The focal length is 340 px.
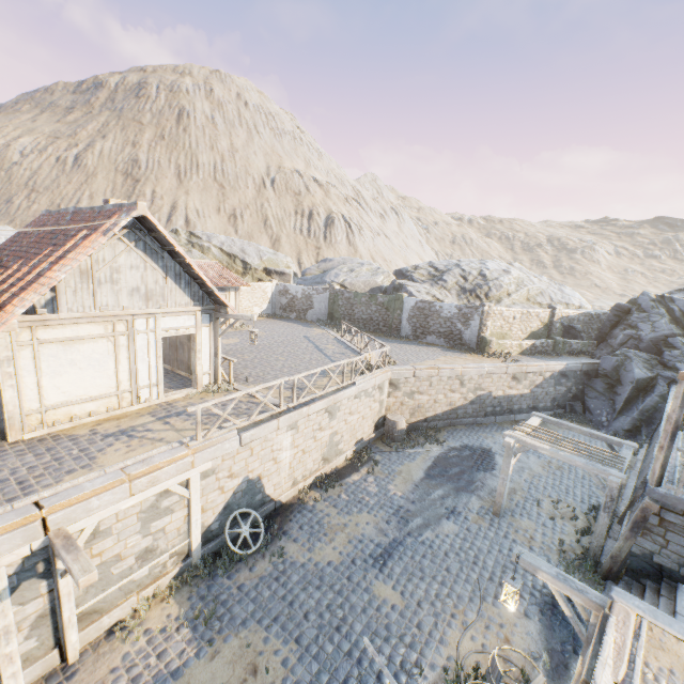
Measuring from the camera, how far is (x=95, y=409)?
982 centimetres

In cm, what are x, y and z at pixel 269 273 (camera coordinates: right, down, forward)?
(-676, -646, 3203)

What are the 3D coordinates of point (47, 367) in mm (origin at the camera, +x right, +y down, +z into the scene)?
(-7526, 642, 8742)

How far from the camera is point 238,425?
9.74 meters

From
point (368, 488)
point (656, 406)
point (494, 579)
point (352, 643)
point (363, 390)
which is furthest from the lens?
point (656, 406)

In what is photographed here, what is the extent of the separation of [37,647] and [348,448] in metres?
10.5

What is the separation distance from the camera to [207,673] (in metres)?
6.83

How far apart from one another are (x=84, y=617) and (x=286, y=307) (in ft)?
83.2

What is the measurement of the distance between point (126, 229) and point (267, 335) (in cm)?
1376

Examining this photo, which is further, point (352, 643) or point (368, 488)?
point (368, 488)

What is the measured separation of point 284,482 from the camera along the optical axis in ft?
38.6

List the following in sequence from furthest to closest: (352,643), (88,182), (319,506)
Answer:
(88,182) > (319,506) > (352,643)

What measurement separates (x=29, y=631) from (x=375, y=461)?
1100 cm

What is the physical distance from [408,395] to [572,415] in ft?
37.5

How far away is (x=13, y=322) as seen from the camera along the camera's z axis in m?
7.36

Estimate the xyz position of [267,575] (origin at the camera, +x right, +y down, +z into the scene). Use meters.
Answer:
(-1.97, 6.19, 9.06)

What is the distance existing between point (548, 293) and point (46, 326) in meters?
35.6

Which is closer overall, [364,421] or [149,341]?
[149,341]

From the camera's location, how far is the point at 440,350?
22.4m

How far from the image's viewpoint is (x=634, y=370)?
1941 centimetres

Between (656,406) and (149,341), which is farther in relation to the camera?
(656,406)

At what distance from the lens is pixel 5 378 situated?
8141 millimetres

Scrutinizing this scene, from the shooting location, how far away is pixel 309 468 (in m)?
12.8
